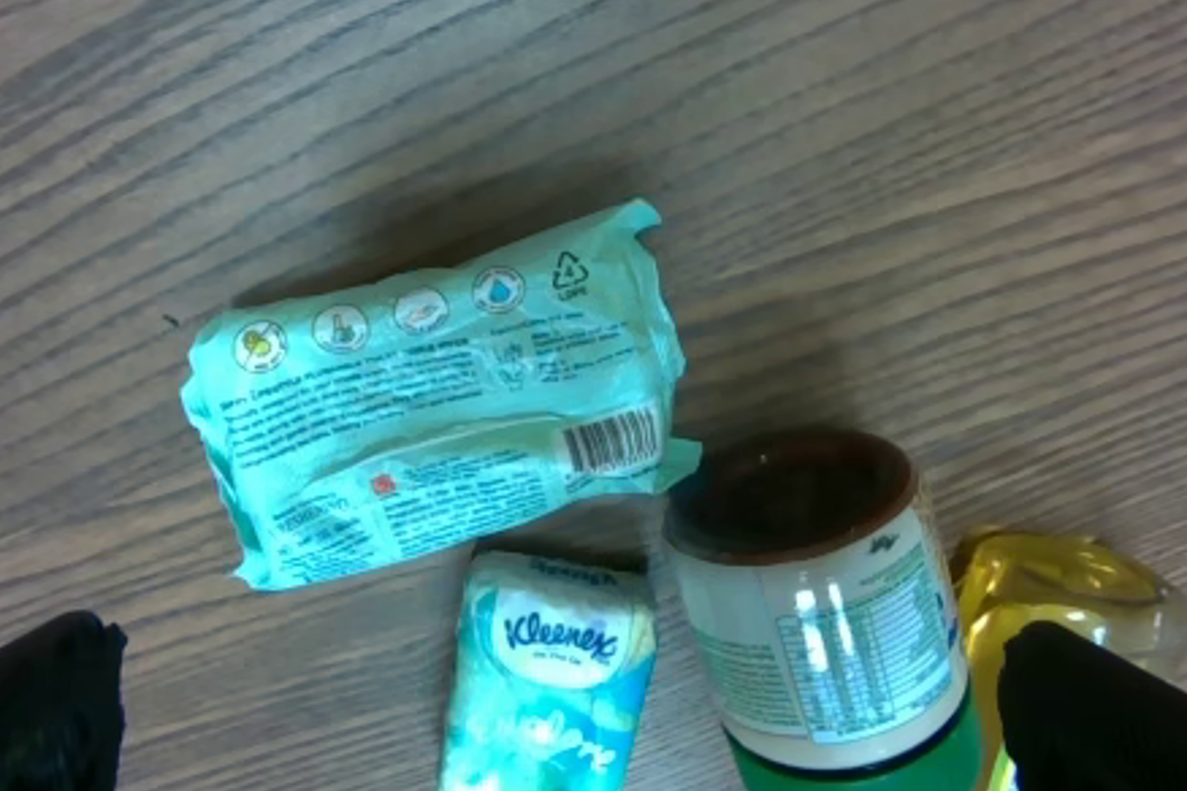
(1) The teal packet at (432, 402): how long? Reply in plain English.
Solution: Judging from the image, the teal packet at (432, 402) is about 0.120 metres long.
